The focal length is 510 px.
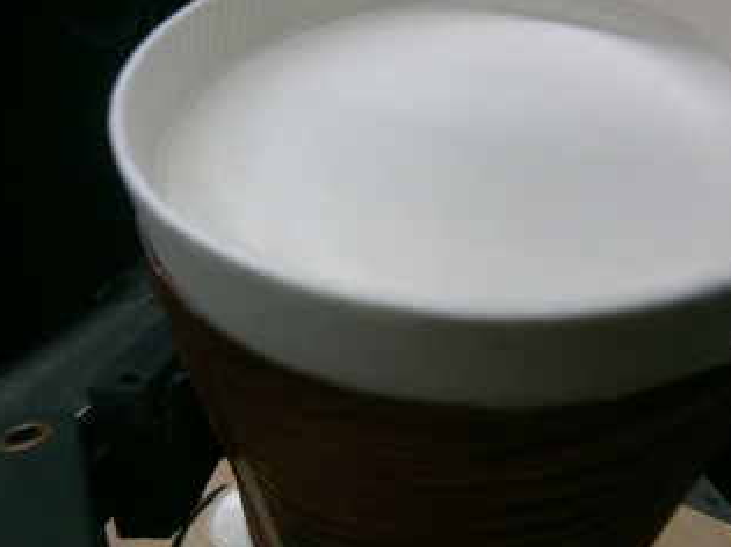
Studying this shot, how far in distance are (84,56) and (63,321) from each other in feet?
2.598

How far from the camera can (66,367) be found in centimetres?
156.1

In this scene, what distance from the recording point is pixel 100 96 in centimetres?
141.7

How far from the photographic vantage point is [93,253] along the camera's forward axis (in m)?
1.615

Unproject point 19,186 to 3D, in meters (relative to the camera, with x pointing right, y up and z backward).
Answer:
(-0.885, 0.223, -1.354)

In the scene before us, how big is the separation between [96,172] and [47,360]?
1.948ft

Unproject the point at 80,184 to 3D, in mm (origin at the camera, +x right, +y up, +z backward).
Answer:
(-804, 253, -1481)

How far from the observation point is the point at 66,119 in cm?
137.5

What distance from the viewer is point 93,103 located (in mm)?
1412

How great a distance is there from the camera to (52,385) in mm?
1504

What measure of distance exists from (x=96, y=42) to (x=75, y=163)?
1.065 feet

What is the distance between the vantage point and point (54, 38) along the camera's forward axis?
128.1cm

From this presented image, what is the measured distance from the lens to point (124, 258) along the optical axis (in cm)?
172.2

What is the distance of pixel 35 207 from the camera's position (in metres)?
1.407

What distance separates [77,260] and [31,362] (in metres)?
0.342

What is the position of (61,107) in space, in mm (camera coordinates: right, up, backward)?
(-782, 429, -1356)
